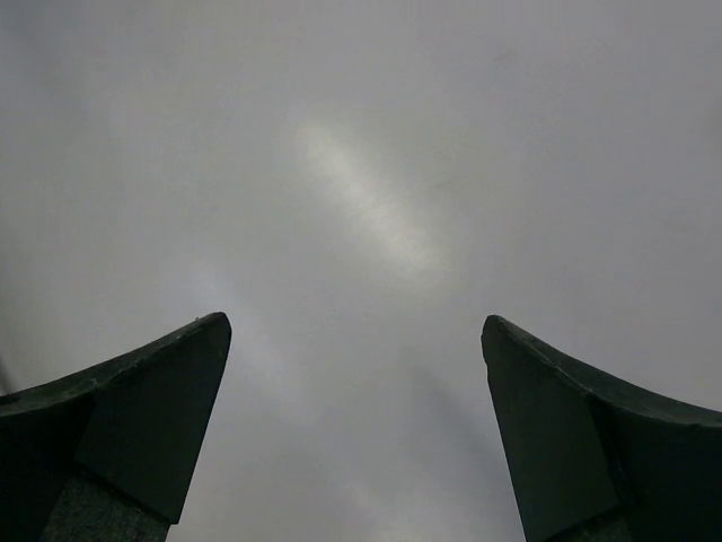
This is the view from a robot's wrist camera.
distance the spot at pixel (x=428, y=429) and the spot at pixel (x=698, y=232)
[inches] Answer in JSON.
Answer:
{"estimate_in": 9.5}
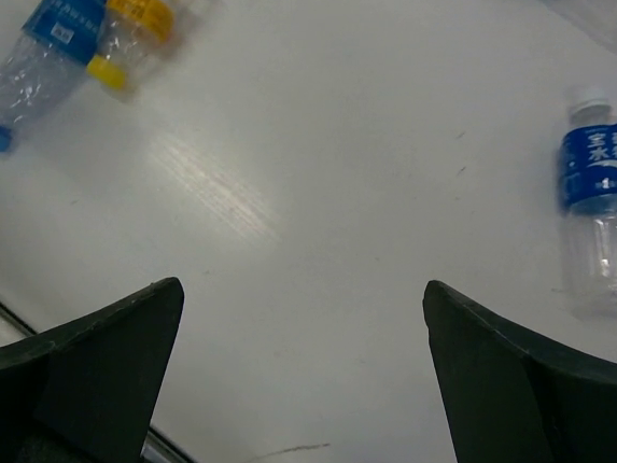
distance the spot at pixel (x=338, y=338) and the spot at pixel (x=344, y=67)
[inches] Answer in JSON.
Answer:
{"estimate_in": 10.5}
